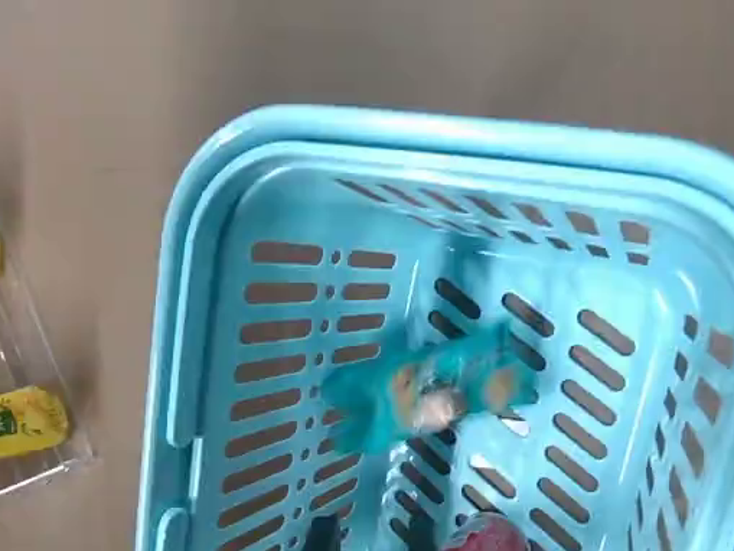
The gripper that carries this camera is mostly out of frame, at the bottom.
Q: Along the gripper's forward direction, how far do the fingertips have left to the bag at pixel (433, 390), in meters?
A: 0.179 meters
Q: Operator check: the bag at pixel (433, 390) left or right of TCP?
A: Right
